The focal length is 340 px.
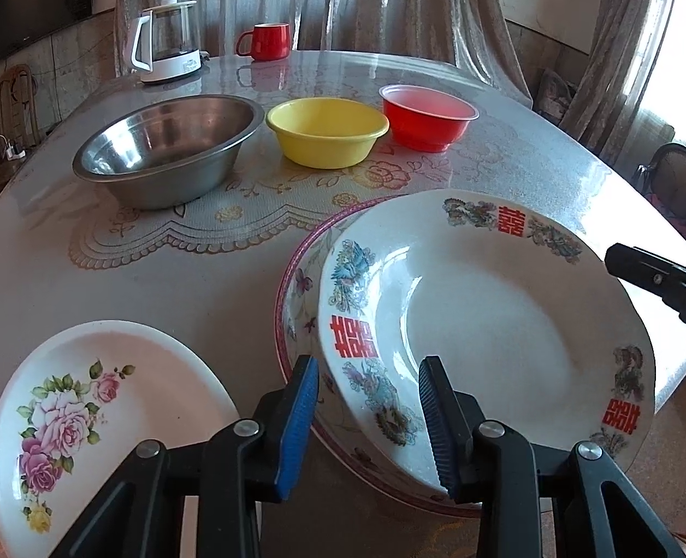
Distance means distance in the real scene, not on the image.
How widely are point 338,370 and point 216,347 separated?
83 millimetres

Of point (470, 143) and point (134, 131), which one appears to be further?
point (470, 143)

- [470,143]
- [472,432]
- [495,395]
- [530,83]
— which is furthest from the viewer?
[530,83]

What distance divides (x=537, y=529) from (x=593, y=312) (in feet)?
0.582

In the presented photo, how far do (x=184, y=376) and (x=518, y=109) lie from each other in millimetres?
738

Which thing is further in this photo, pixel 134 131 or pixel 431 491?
pixel 134 131

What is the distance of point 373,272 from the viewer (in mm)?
179

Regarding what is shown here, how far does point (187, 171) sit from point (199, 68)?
0.528 metres

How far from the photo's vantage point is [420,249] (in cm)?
20.1

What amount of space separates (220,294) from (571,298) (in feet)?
0.727

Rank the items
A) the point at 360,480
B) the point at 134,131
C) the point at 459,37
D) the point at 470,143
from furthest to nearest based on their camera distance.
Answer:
the point at 459,37 → the point at 470,143 → the point at 134,131 → the point at 360,480

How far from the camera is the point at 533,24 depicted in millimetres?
1719

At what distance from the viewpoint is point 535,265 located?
199mm

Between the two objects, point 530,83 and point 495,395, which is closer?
point 495,395

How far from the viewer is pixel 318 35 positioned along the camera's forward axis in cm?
150.8

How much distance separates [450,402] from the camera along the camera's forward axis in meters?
0.090

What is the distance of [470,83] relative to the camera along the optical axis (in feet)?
2.185

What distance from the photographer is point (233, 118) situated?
278mm

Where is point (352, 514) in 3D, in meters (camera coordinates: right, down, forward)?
(0.002, 0.102, 0.120)

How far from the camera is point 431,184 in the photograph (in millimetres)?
300

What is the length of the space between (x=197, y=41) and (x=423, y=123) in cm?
175.2

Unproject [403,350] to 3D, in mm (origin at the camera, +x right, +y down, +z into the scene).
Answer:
(31, 37, 168)

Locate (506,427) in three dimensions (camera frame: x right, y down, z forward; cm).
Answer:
(4.2, 3.9, 7.4)
